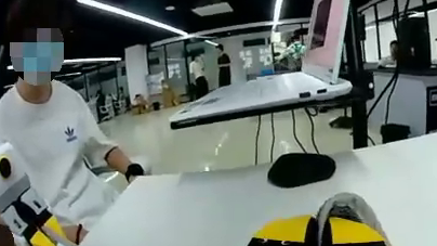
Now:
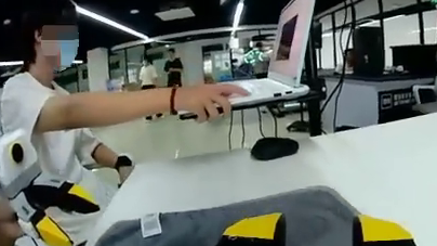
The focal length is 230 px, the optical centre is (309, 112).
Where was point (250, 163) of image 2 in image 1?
[267, 188]
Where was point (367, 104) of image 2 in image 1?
[415, 100]
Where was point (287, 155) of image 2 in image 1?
[318, 180]
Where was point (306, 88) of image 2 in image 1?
[347, 85]
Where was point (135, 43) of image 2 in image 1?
[174, 39]
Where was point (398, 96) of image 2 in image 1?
out of view
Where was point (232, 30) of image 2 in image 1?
[272, 25]
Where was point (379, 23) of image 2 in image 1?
[423, 15]
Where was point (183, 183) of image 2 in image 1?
[175, 214]
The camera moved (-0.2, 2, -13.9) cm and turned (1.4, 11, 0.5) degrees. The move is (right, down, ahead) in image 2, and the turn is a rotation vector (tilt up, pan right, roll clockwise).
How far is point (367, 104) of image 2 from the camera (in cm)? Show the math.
Same point in image 1: (415, 100)
Lens distortion: too large to triangulate
Depth: about 220.0 cm
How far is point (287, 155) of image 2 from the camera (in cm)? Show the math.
Same point in image 1: (318, 180)
Lens distortion: small
Without the rotation = (318, 180) rotated by (-1.4, -11, -0.5) degrees = (274, 187)
Disparity in y = 187 - 155 = 32 px
Pixels from centre = 187 - 112 = 75 px
Depth = (focal length * move down - pixels from centre * move ahead) / disparity = (230 * 2 - 75 * (-13.9)) / 32 = (460 - (-1042.5)) / 32 = 1502.5 / 32 = 47.0 cm
